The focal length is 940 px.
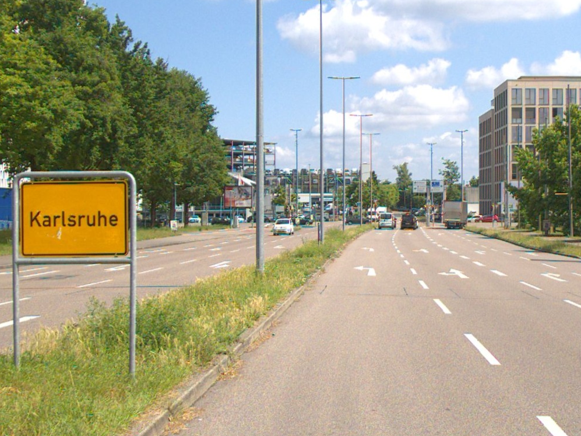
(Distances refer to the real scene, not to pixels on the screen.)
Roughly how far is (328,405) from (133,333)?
2828 millimetres

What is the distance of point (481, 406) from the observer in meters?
7.65

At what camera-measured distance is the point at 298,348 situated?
36.9ft

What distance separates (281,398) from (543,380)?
277 cm

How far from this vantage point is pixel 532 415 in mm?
7292

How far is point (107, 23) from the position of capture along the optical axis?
59189mm

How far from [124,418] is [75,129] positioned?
42.0 m

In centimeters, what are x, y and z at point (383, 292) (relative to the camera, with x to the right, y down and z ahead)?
(208, 158, 2084)

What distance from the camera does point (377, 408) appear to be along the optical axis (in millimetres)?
7624

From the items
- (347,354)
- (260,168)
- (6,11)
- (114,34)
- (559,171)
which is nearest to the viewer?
(347,354)

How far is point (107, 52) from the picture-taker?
58.9 metres

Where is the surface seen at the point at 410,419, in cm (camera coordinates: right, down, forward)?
(91, 146, 708)

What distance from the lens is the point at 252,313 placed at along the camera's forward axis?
13523mm

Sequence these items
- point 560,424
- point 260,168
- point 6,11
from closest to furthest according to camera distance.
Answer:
point 560,424 → point 260,168 → point 6,11

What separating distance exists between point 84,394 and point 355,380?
322cm

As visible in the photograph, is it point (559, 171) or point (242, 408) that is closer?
point (242, 408)

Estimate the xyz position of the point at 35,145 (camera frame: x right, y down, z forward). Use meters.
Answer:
(-12.03, -3.29, 46.32)

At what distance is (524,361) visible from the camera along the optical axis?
10381 mm

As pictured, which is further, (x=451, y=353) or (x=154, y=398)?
(x=451, y=353)

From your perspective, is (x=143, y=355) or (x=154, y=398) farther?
(x=143, y=355)

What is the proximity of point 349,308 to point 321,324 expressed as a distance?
2.72m

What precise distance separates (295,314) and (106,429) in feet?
31.9

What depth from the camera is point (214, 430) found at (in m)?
6.76
